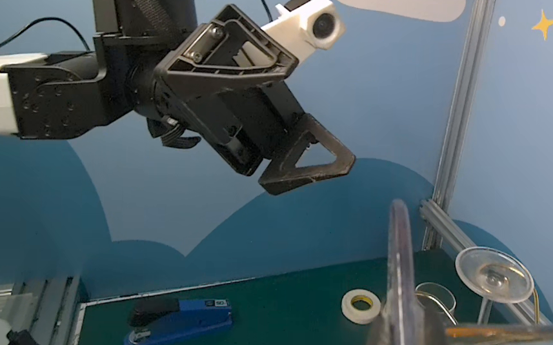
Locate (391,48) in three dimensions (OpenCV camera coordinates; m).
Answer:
(0.236, -0.239, 0.855)

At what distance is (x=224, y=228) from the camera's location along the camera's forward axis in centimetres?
94.6

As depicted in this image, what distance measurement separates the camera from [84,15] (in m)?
0.734

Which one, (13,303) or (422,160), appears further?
(422,160)

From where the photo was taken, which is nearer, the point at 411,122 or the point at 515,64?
the point at 515,64

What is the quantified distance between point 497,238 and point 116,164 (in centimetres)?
73.3

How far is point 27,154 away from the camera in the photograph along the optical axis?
81.3 centimetres

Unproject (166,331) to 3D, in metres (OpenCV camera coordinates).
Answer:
(-0.150, 0.215, 0.783)

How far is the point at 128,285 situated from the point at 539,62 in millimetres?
864

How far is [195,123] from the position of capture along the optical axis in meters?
0.353

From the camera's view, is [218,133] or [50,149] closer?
[218,133]

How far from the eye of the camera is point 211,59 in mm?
307

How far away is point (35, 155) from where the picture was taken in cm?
81.5

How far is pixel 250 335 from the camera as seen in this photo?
0.805 meters

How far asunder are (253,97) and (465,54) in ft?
2.362

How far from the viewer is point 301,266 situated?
3.386 ft

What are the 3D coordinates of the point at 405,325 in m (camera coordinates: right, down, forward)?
(0.026, 0.028, 0.090)

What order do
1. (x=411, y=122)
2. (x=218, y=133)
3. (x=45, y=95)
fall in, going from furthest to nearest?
(x=411, y=122) → (x=45, y=95) → (x=218, y=133)

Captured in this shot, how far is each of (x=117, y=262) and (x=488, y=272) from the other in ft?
2.338

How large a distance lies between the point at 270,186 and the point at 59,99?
182 mm

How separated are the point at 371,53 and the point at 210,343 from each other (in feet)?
1.801

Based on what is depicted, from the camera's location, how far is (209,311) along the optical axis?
796 millimetres

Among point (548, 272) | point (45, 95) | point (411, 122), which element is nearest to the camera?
point (45, 95)
